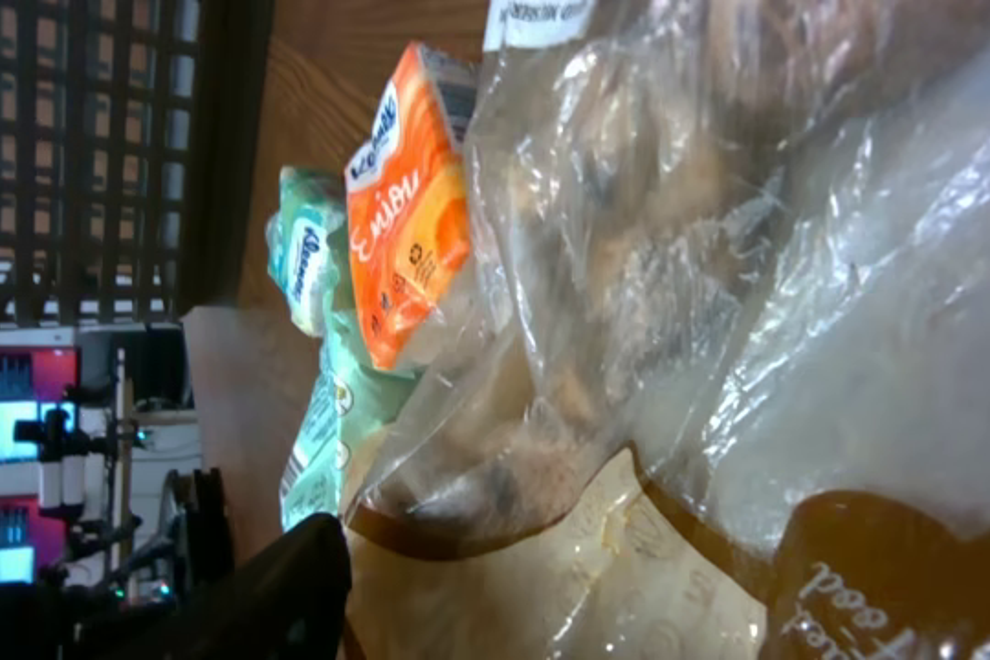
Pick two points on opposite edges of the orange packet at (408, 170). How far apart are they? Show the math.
Actual size ≈ 7.8 cm
Endpoints: (400, 353), (414, 42)
Size in pixels = √((414 − 400)² + (353 − 42)²) = 311 px
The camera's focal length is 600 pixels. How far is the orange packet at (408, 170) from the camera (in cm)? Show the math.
Depth = focal length × actual size ÷ size in pixels = 600 × 7.8 ÷ 311 = 15.0 cm
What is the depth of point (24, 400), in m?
2.344
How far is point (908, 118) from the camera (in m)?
0.081
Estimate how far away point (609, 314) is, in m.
0.113
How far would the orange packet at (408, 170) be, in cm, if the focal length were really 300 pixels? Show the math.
Depth = focal length × actual size ÷ size in pixels = 300 × 7.8 ÷ 311 = 7.5 cm
